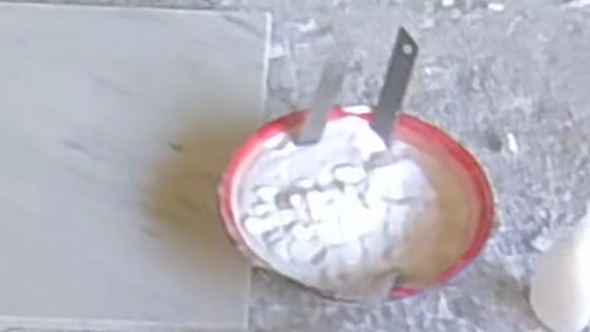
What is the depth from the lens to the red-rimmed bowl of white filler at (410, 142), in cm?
64.5
